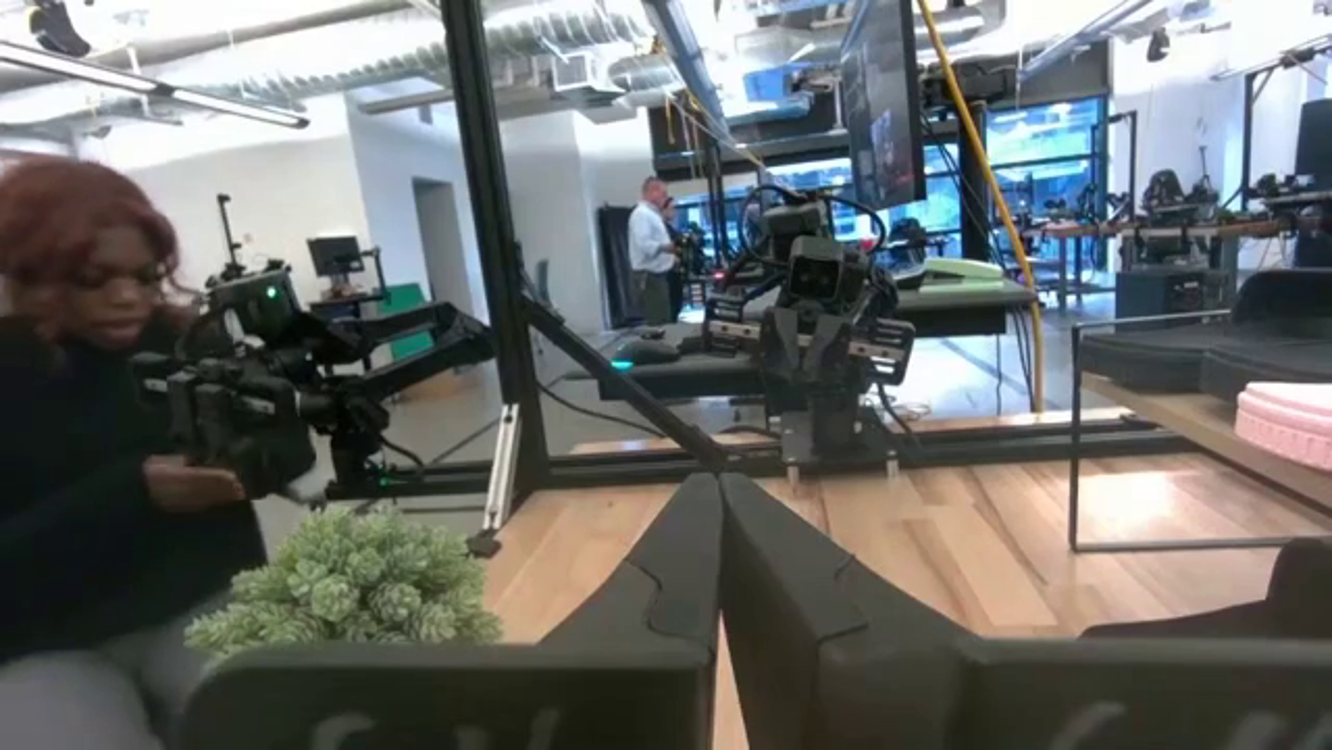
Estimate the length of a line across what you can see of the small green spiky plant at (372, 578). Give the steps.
Actual size ≈ 13.3 cm
Edge pixels: (233, 587), (482, 571)
Size in pixels = √((482 - 233)² + (587 - 571)²) = 250 px
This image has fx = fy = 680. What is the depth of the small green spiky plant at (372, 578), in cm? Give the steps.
Depth = focal length × actual size / size in pixels = 680 × 13.3 / 250 = 36.2 cm
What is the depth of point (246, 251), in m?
4.773
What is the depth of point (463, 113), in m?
0.740
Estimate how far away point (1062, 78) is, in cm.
463.1
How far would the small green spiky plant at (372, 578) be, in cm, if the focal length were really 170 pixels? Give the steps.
Depth = focal length × actual size / size in pixels = 170 × 13.3 / 250 = 9.0 cm
